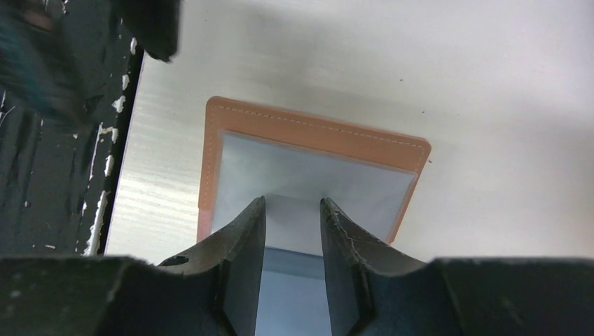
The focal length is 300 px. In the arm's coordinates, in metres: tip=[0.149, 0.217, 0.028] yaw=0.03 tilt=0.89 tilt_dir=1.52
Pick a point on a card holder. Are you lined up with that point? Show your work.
Card holder: pixel (295, 157)
Going straight down, the gripper lands at: (289, 200)
Gap right in the picture ≈ 0.003 m
Gap up in the picture ≈ 0.023 m
Picture right, in the arm's axes = (cos(yaw), sin(yaw)) = (cos(0.03), sin(0.03)) = (1.000, 0.030)
Picture up, in the arm's axes = (-sin(yaw), cos(yaw)) = (-0.030, 1.000)
Move = gap right × picture right + gap up × picture up = 0.003 × (1.000, 0.030) + 0.023 × (-0.030, 1.000) = (0.002, 0.023) m
Target = tip + move = (0.149, 0.217) + (0.002, 0.023) = (0.151, 0.240) m
Distance to move = √(0.002² + 0.023²) = 0.023 m
Lined up (within 0.02 m)? 0.023 ≥ 0.02, so no
